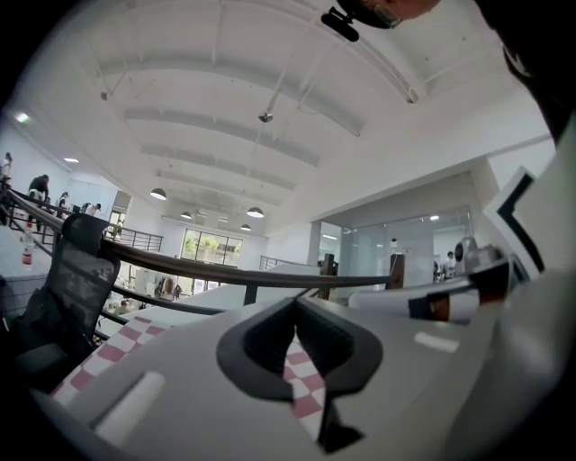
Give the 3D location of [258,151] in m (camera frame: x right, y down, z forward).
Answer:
(-0.792, -1.957, 3.037)

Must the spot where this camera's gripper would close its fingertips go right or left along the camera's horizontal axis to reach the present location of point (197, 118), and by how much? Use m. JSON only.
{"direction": "left", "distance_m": 2.042}

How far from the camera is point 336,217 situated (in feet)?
12.172

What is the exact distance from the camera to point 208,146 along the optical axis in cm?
283.5

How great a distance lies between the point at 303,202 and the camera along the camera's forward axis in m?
3.762

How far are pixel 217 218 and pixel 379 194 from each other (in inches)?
210.47

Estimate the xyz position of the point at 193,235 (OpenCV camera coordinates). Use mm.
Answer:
(-3807, 181, 4636)

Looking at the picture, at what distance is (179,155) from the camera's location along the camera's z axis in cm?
285.8

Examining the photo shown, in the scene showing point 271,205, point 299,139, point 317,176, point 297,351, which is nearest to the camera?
point 297,351

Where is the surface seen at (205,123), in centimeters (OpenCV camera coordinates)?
(-184.4, -232.2, 220.5)

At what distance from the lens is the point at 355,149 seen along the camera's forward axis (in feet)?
7.156

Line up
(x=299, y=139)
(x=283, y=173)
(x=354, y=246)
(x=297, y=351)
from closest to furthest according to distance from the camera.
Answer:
(x=297, y=351)
(x=299, y=139)
(x=283, y=173)
(x=354, y=246)

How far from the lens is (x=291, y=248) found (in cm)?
425.3

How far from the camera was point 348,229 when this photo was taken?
4363 millimetres

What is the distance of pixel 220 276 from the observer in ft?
1.887

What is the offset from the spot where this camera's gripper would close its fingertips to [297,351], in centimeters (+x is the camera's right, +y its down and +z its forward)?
(1.8, 43.0, 32.8)

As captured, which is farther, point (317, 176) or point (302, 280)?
point (317, 176)

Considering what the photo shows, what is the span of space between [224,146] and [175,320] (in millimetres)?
3643

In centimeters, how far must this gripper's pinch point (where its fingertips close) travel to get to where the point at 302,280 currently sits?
69.2

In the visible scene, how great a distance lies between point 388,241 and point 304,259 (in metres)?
2.401

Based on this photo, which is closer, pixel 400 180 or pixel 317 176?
pixel 400 180

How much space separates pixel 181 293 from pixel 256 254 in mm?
3294

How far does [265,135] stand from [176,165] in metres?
2.949

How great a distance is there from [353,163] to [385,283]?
2056 millimetres

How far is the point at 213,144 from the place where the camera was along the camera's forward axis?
9.169 ft

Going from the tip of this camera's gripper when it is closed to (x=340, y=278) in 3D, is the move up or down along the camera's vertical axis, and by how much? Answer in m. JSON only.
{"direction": "down", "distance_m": 0.283}

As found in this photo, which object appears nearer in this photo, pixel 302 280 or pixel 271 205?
pixel 302 280
